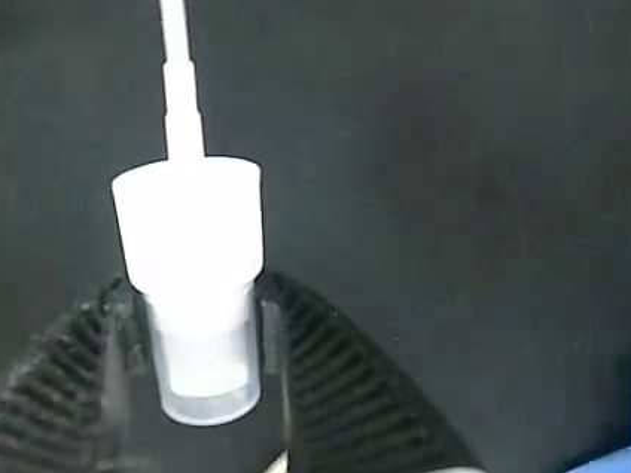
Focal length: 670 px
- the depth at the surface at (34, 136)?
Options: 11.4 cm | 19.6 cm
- 19.6 cm
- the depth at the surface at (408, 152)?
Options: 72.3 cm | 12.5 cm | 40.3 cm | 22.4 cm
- 22.4 cm
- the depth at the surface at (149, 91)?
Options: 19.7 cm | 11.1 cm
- 19.7 cm
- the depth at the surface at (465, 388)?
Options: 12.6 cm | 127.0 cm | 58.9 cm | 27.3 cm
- 27.3 cm
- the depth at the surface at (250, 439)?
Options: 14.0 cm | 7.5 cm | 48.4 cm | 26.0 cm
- 26.0 cm
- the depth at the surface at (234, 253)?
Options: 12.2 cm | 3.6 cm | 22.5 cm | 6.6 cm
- 12.2 cm
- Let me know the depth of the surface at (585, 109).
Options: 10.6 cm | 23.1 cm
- 23.1 cm
